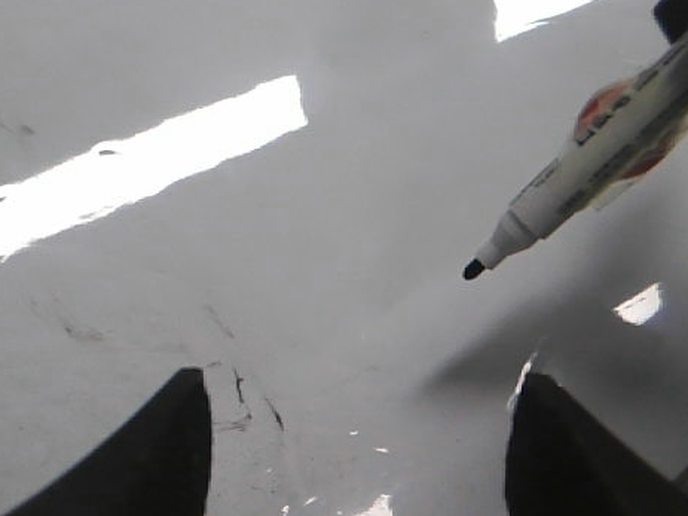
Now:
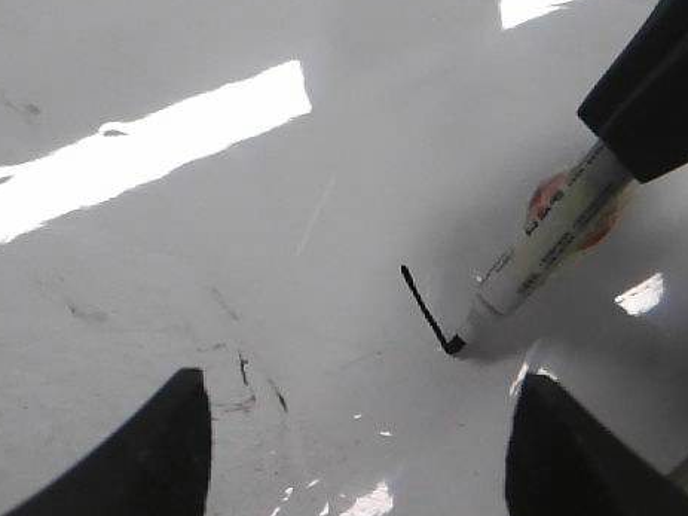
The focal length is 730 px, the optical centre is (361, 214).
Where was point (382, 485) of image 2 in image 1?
[380, 502]
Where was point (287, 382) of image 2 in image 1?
[283, 399]
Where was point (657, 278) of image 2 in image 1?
[654, 288]
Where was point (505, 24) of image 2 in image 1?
[499, 38]
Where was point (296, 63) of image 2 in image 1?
[292, 77]
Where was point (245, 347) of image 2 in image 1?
[241, 365]
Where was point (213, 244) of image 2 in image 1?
[208, 261]
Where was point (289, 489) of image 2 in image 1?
[286, 508]
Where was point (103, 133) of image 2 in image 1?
[97, 152]
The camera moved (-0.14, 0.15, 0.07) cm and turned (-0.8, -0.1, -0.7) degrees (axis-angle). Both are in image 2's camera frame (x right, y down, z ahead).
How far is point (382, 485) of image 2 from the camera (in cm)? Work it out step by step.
Match in image 1: (380, 502)
Lens distortion: small
Without the rotation = (380, 502) rotated by (0.8, 0.1, 0.7) degrees = (378, 491)
Disparity in y = 491 − 485 = 6 px, too small to triangulate
Depth by eye ≈ 22.7 cm
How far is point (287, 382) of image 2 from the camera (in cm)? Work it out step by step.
Match in image 1: (283, 399)
Lens distortion: small
Without the rotation = (283, 399) rotated by (0.8, 0.1, 0.7) degrees = (282, 387)
Disparity in x = 282 − 287 = -5 px, too small to triangulate
Depth by eye ≈ 22.9 cm
